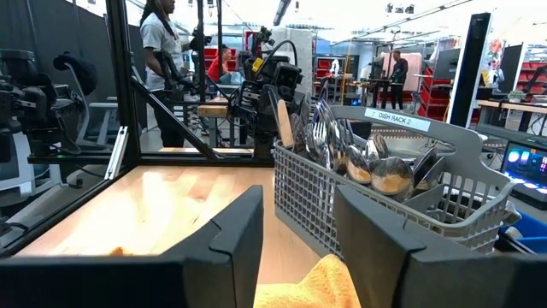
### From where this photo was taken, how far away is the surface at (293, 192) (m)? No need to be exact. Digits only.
0.4

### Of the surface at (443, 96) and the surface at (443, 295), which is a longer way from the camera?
surface at (443, 96)

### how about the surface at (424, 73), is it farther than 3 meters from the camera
Yes

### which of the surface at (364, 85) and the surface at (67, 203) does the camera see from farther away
surface at (364, 85)

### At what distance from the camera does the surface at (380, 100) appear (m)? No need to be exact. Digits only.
5.5

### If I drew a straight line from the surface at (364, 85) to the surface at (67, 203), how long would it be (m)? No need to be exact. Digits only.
5.6

